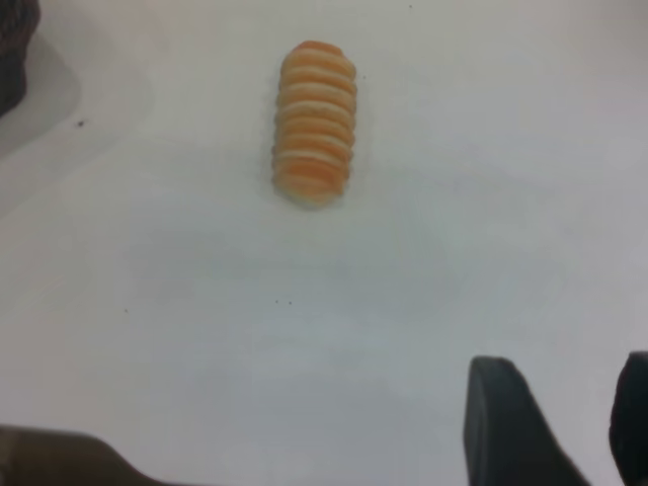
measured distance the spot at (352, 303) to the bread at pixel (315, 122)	13.9 centimeters
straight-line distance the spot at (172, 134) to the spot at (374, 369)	25.1 centimeters
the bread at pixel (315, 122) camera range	46.3 centimeters
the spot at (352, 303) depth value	44.6 centimeters
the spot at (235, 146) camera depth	50.3 centimeters
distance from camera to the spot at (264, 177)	49.1 centimeters
